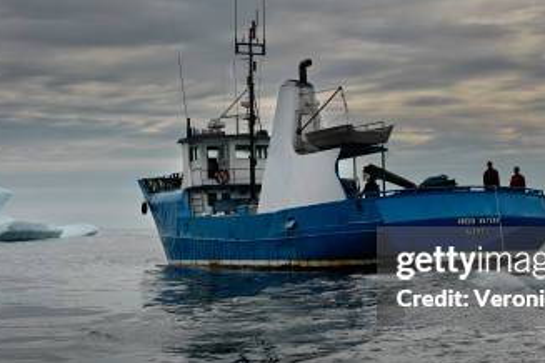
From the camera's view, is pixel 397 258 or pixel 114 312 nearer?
pixel 114 312

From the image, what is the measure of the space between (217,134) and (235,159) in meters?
1.71

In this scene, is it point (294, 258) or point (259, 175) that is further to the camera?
point (259, 175)

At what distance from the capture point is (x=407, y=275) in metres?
31.9

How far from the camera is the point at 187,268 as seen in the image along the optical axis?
4507 cm

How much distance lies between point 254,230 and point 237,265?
9.05 feet

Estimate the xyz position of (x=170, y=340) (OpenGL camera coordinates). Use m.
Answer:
(-2.31, -3.62, -18.43)

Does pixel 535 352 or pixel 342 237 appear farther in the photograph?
pixel 342 237

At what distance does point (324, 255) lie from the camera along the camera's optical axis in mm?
33076

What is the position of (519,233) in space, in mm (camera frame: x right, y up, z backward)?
(9872, -2103, -32153)

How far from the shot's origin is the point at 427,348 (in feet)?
50.2

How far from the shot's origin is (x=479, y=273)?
3162cm

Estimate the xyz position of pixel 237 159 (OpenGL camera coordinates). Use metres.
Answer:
(-1.92, 1.24, -44.43)

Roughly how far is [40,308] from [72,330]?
7614mm

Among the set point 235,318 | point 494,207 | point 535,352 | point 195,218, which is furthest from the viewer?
point 195,218

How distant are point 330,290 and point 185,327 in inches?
304

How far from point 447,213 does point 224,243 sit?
12775 millimetres

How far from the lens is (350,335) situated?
1754 centimetres

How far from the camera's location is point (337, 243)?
32.6 m

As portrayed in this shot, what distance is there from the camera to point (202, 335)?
62.0 ft

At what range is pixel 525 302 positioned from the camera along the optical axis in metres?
23.2

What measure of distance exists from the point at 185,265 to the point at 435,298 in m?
23.5

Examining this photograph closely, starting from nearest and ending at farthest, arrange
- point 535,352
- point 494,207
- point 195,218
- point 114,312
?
point 535,352, point 114,312, point 494,207, point 195,218
